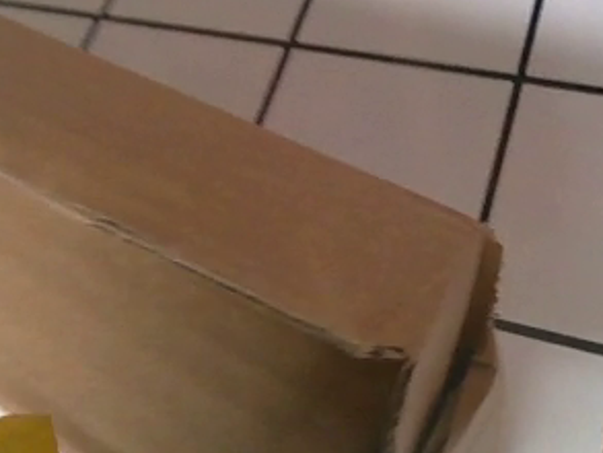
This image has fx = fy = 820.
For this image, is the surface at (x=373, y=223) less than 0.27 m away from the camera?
yep
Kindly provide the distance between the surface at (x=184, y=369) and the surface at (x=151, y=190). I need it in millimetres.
The distance of the surface at (x=184, y=369) from the surface at (x=151, y=190) is about 29 mm.
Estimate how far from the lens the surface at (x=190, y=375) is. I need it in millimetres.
Relative to the camera, the surface at (x=190, y=375) sits at a depth of 122 mm.
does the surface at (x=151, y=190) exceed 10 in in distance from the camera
nope
